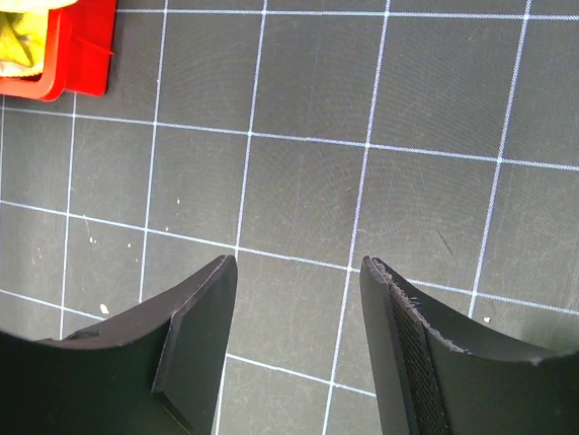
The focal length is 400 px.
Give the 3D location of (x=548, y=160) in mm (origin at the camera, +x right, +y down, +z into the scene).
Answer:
(197, -43, 292)

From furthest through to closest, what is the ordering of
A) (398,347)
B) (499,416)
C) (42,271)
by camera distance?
(42,271) → (398,347) → (499,416)

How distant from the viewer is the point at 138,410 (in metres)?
0.066

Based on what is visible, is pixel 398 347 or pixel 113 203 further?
pixel 113 203

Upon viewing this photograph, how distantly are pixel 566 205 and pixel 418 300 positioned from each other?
0.263m

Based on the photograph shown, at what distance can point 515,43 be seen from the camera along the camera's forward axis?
0.293 metres

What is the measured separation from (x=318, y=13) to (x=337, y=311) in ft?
0.857

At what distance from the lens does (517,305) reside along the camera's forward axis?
30.6 cm

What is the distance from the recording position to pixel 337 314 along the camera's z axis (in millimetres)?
354

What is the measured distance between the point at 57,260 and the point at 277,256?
267 millimetres

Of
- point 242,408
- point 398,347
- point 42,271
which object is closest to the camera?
point 398,347

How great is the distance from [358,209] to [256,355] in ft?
0.566

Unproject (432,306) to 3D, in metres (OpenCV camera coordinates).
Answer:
(0.035, 0.021, 0.094)

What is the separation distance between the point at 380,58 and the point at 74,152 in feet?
1.094

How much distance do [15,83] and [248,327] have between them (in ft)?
0.986

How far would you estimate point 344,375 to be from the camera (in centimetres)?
35.7

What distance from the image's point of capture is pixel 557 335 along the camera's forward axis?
0.299 meters

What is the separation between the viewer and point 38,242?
462mm

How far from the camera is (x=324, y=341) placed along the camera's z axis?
1.182 feet

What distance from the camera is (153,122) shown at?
0.401 metres

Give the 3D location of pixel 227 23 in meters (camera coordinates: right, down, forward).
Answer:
(-0.058, -0.179, 0.368)

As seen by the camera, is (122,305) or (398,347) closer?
(398,347)

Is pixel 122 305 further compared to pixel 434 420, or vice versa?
pixel 122 305
